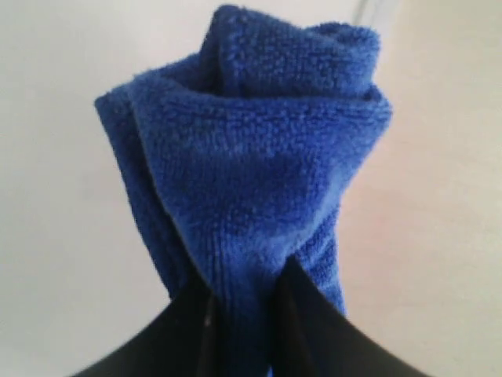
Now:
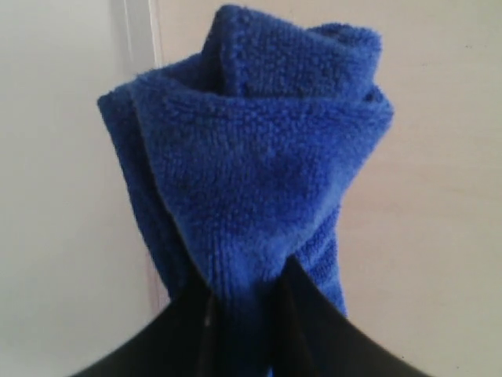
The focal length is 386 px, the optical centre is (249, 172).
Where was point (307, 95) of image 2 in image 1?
moved
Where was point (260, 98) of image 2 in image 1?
moved
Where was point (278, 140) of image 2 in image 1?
moved
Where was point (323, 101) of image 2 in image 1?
moved
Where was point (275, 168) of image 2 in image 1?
moved
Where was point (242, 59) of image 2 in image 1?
moved
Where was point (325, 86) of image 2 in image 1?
moved
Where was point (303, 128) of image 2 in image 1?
moved
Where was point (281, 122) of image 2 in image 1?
moved
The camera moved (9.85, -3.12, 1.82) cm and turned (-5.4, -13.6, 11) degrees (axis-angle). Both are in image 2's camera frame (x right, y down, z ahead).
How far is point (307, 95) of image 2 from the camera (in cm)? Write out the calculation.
Same point in image 1: it moved, so can't triangulate
Estimated depth ≈ 8.1 cm
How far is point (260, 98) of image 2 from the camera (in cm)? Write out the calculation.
Same point in image 1: it moved, so can't triangulate
Estimated depth ≈ 7.9 cm
